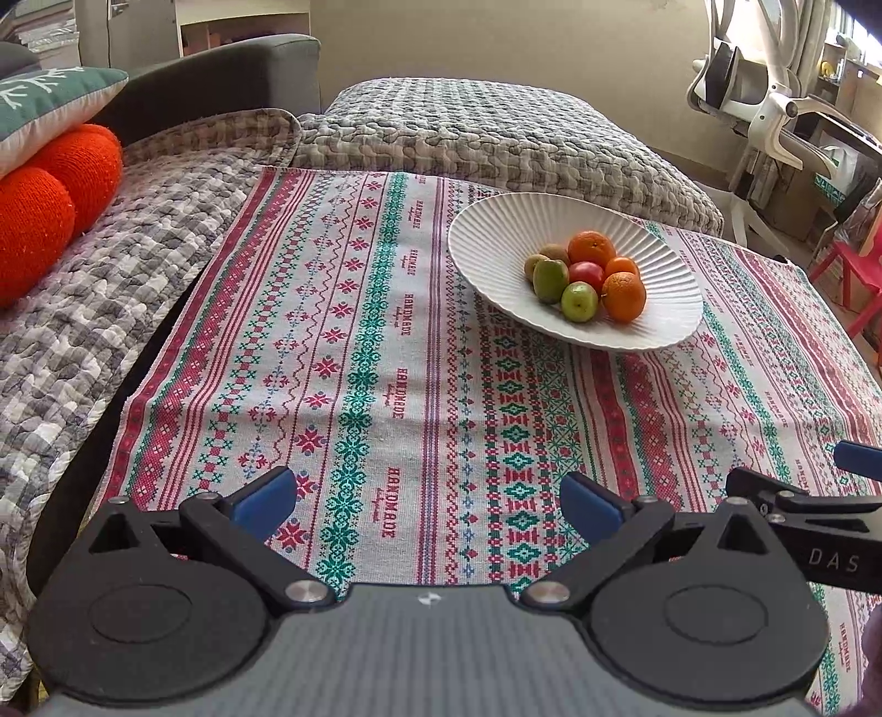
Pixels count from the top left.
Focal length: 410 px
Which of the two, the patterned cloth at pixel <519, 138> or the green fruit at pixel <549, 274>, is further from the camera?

The patterned cloth.

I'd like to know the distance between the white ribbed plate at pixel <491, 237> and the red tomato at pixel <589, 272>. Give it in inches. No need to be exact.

I get 3 inches.

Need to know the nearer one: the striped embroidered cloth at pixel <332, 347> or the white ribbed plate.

I'd say the striped embroidered cloth.

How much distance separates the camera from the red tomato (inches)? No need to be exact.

Roughly 11 inches from the viewpoint.

